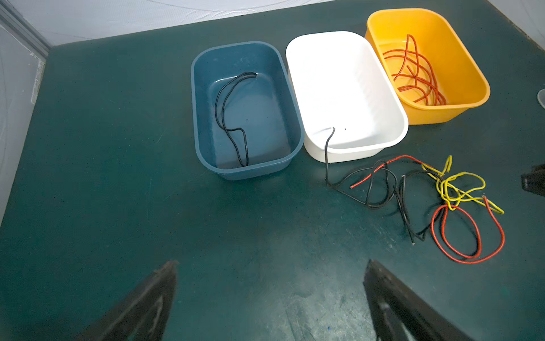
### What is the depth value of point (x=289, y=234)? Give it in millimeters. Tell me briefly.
The depth of point (x=289, y=234) is 293 mm.

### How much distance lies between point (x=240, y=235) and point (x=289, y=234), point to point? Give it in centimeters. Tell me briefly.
The distance separating point (x=240, y=235) and point (x=289, y=234) is roughly 7.5 cm.

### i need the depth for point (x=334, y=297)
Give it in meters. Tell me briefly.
Point (x=334, y=297) appears at a camera distance of 0.261 m.

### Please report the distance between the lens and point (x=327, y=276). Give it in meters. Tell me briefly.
Point (x=327, y=276) sits 0.271 m from the camera.

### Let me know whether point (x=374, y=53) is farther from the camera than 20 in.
No.

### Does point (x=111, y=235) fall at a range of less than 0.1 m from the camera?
No.

